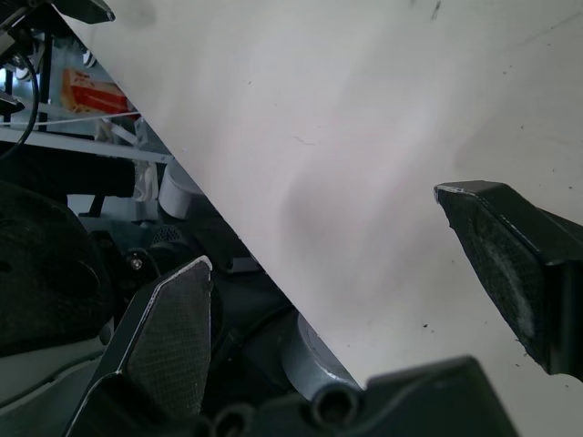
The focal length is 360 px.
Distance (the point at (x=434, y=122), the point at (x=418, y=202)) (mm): 28
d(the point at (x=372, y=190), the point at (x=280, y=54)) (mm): 82
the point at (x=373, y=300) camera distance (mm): 125
